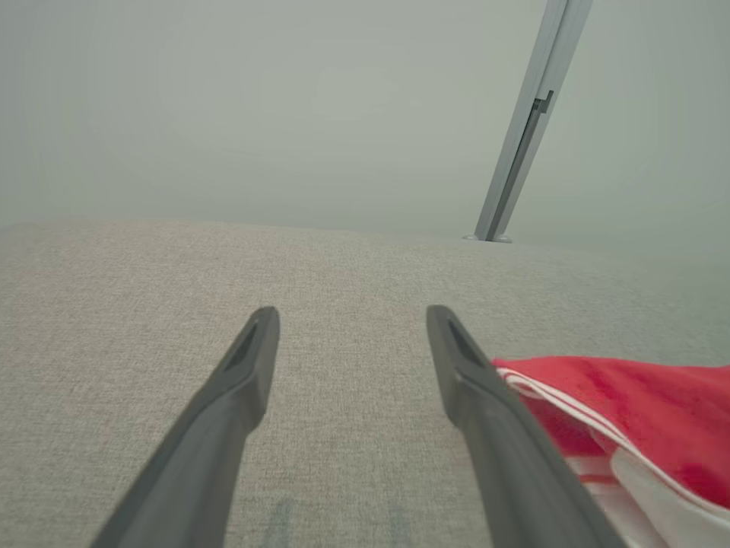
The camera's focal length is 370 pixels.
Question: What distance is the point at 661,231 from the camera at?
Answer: 30.8 inches

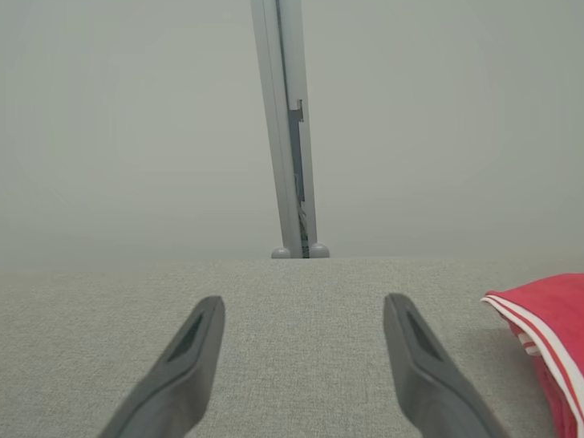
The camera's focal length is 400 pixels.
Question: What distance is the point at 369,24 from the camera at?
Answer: 25.2 inches

